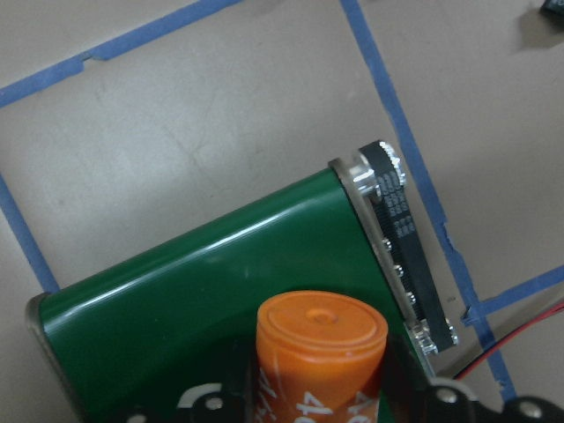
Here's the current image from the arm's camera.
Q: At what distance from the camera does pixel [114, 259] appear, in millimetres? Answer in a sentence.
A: The z-distance from the camera to pixel [114, 259] is 252 mm.
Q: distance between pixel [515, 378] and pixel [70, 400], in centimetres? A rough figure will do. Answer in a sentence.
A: The distance separating pixel [515, 378] and pixel [70, 400] is roughly 26 cm.
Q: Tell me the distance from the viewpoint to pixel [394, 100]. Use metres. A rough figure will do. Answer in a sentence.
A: From the lens, pixel [394, 100] is about 0.25 m away.
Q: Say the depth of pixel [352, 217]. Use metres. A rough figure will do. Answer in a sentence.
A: Along the camera's viewing axis, pixel [352, 217] is 0.18 m out.
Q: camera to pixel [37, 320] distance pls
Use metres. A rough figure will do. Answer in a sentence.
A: The depth of pixel [37, 320] is 0.18 m.
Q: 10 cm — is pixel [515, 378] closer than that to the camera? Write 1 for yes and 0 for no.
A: 0
